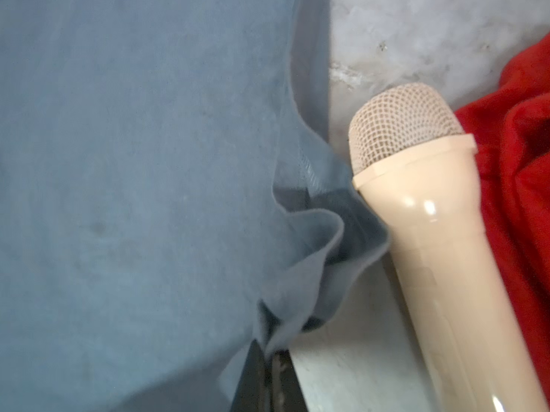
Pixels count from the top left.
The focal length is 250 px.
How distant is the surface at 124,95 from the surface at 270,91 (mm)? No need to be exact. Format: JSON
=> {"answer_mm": 112}
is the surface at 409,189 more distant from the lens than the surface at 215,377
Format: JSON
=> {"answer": false}
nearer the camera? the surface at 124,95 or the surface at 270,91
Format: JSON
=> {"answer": "surface at 270,91"}
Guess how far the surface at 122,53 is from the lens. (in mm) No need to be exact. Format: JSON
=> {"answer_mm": 193}
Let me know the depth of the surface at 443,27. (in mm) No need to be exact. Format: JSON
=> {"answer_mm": 149}
